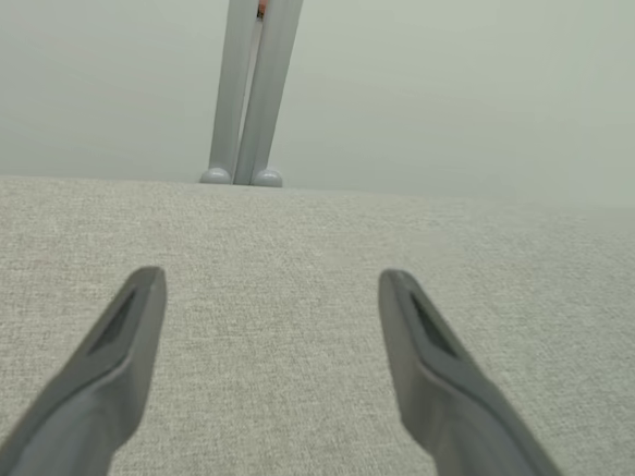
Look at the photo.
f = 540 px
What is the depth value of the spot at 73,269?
23.7 centimeters
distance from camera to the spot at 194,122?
61.6 centimeters
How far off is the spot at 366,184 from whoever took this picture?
75.1 centimeters
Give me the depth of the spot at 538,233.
39.7 centimeters
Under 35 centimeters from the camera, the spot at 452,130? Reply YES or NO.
NO
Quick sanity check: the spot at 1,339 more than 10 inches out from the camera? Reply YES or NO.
NO
